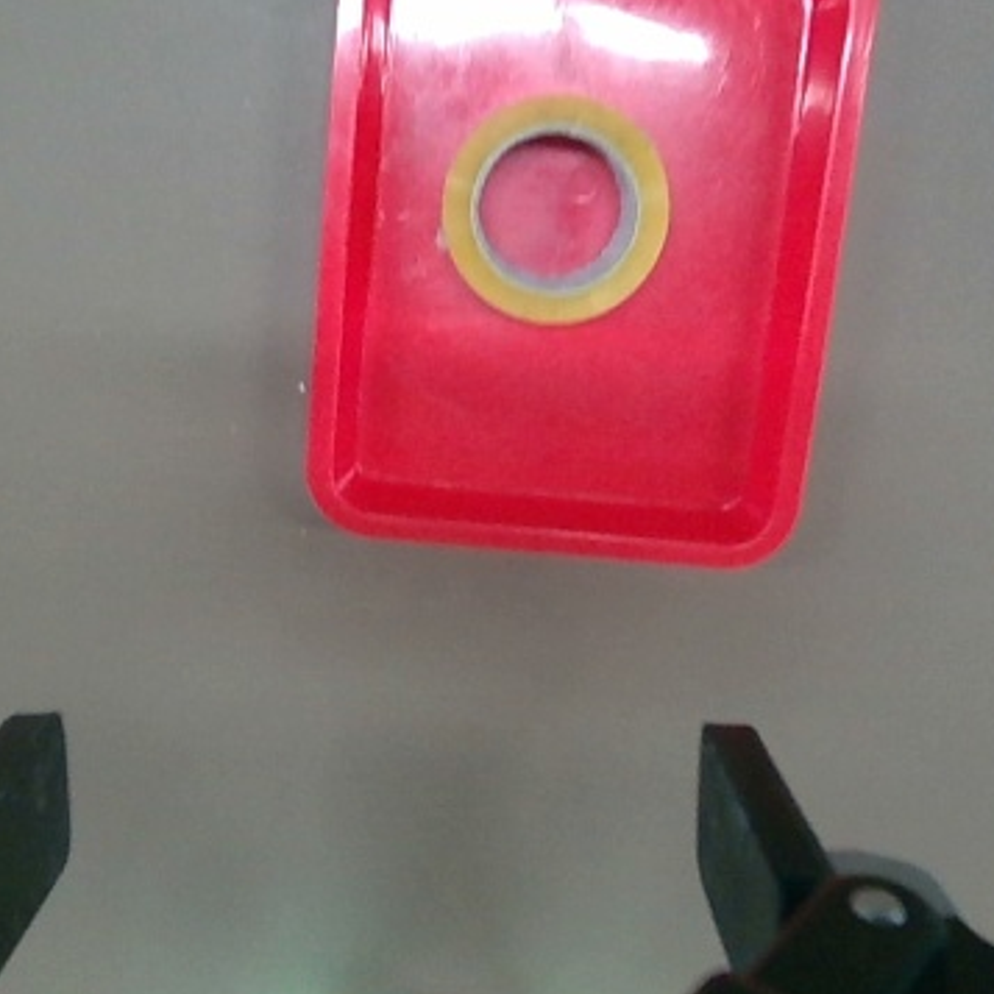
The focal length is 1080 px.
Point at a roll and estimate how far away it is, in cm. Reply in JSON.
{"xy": [555, 210], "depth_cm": 57.6}
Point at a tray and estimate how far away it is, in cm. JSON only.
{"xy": [405, 438], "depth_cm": 60.0}
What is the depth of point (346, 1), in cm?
52.7
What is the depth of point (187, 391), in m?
0.597
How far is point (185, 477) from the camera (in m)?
0.606
